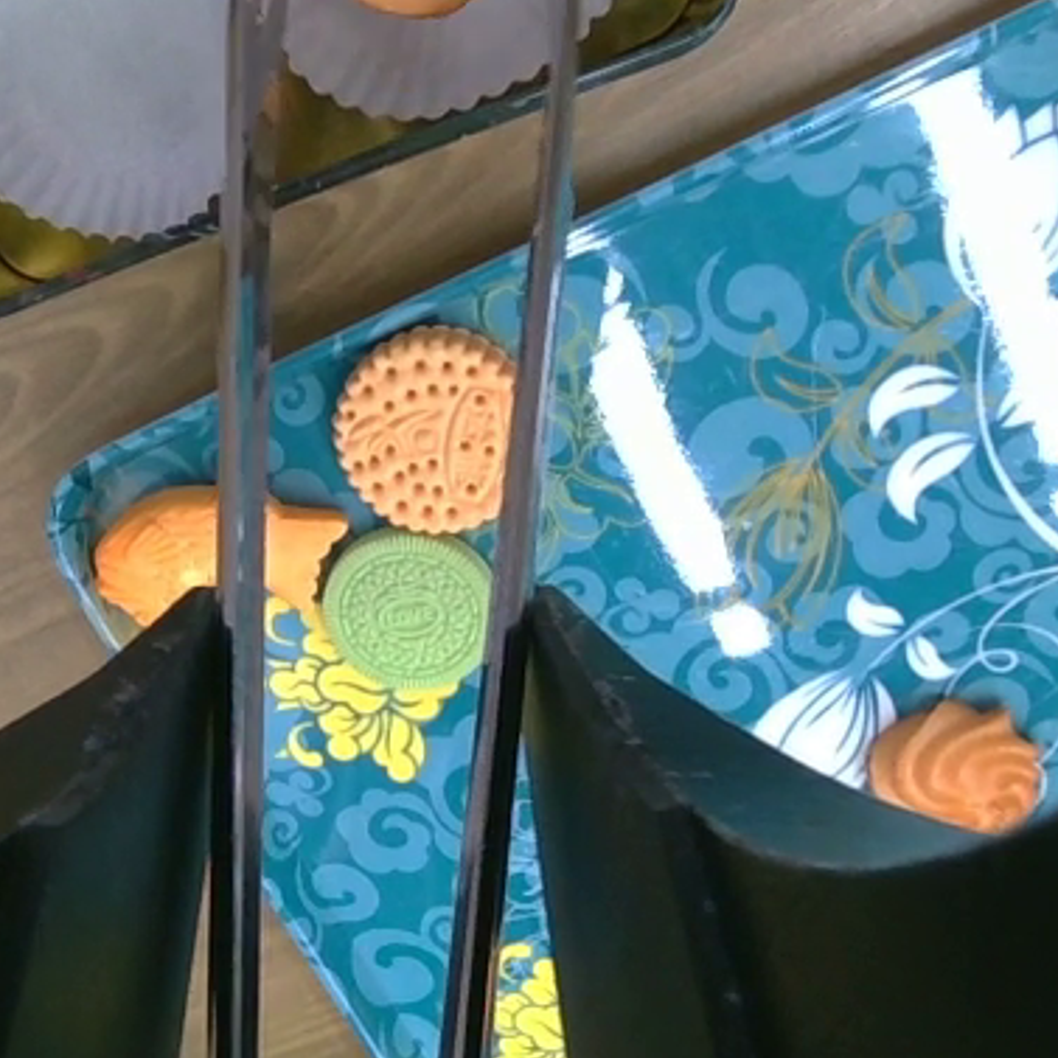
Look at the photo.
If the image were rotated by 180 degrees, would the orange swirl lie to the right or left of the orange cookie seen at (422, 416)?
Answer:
Left
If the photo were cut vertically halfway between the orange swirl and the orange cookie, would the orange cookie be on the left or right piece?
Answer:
Left
